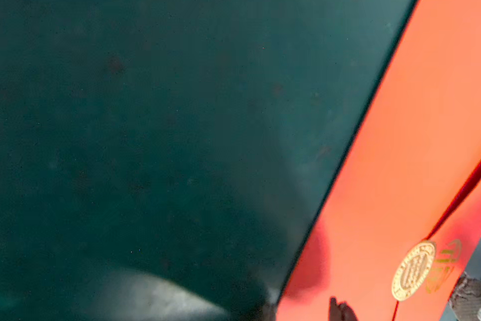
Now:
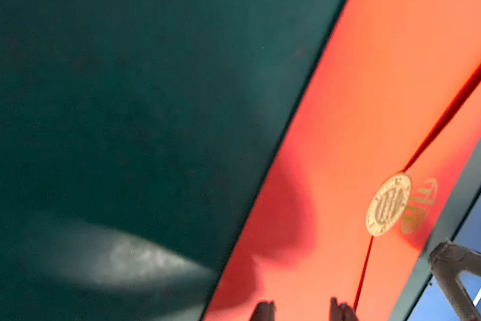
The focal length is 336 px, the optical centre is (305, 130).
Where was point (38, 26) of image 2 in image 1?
[103, 159]
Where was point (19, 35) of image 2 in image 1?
[86, 169]
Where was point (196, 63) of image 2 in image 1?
[235, 170]
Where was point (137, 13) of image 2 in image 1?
[186, 137]
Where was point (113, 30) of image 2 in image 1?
[165, 153]
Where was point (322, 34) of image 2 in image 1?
[348, 130]
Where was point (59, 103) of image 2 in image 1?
[114, 219]
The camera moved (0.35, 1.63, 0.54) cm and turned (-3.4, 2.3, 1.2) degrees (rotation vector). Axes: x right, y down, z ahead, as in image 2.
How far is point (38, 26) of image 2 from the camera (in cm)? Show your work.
Same point in image 1: (103, 159)
Lens distortion: small, but non-square pixels can throw off triangulation
Depth by eye ≈ 5.0 cm
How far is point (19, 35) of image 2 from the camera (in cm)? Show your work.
Same point in image 1: (86, 169)
Lens distortion: small, but non-square pixels can throw off triangulation
Depth by eye ≈ 4.9 cm
